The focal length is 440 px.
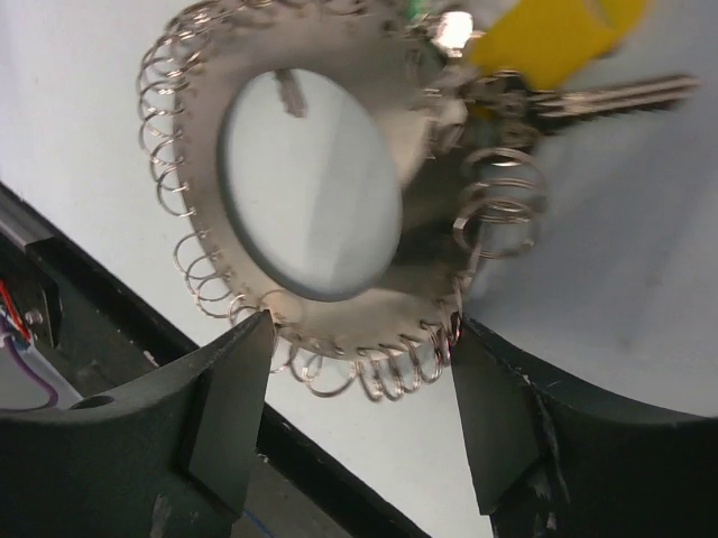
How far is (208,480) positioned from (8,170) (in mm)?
334

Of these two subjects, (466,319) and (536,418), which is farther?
(466,319)

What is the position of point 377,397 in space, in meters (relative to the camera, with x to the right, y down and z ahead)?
(0.006, 0.054, 0.188)

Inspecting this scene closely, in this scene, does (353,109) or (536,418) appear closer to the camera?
(536,418)

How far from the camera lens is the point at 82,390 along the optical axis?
0.37m

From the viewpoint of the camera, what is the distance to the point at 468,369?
0.12 meters

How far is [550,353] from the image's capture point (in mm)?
139

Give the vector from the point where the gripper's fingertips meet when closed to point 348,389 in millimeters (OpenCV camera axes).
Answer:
(-6, 36, 49)

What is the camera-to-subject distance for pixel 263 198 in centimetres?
18.2

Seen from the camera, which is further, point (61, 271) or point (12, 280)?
point (12, 280)

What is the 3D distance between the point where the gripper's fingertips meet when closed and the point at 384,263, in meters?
0.02

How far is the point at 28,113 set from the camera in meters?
0.27

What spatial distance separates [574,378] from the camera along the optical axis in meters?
0.09

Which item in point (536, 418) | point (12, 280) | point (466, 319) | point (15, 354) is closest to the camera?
point (536, 418)

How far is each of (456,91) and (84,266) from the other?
298mm

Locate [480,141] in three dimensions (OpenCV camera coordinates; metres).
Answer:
(0.032, -0.036, 0.121)

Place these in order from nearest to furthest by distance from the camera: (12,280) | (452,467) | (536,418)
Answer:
(536,418), (452,467), (12,280)

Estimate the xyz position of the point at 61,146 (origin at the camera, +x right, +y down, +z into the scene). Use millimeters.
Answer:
(-180, -75, 258)

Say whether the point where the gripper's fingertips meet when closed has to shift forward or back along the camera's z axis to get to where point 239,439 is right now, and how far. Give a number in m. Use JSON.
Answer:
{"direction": "back", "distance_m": 0.041}

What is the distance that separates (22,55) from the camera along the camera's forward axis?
244mm

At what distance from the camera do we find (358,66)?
5.26 inches

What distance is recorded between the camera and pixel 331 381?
202mm

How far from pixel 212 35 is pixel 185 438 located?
0.475 ft

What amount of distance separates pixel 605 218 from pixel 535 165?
2.3 cm

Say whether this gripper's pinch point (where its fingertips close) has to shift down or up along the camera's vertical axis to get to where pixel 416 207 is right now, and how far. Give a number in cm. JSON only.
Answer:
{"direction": "up", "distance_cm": 3.7}

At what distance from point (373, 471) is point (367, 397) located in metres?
0.04

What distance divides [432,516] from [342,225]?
0.14 meters
